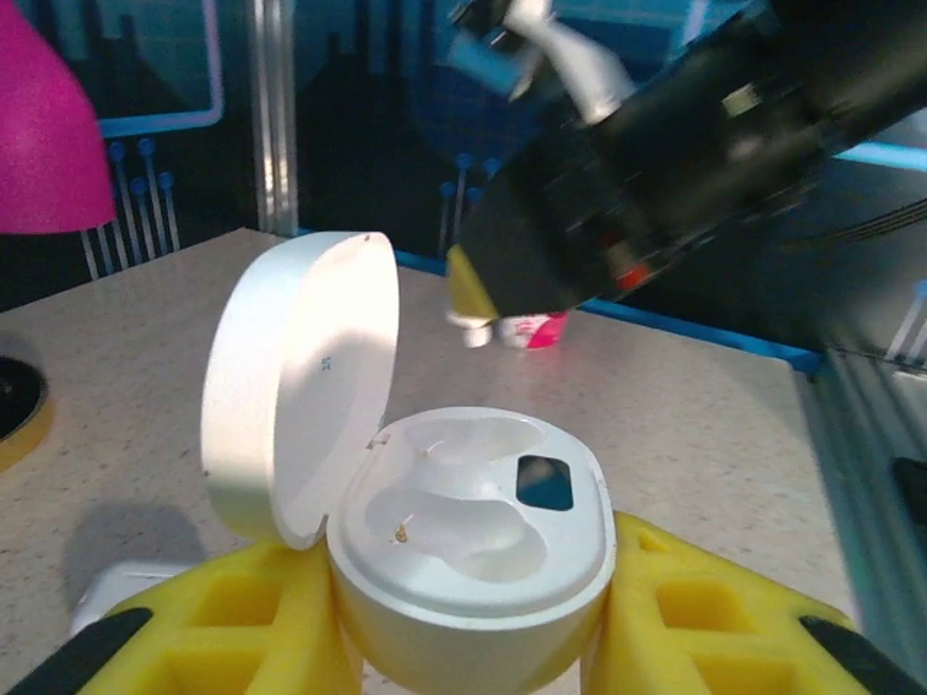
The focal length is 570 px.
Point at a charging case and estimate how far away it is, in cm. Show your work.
Position in the image: (465, 521)
Edge pixels: (229, 301), (574, 661)
Size in pixels = √((574 - 229)² + (661 - 301)²) = 499 px
True size ≈ 5.8 cm
Distance from the camera = focal length · true size / size in pixels = 570 · 5.8 / 499 = 6.6 cm
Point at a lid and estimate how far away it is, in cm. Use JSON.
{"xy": [304, 346], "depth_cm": 8.5}
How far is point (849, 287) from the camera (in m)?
0.597
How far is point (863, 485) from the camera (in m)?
0.428
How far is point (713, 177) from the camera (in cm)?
17.8
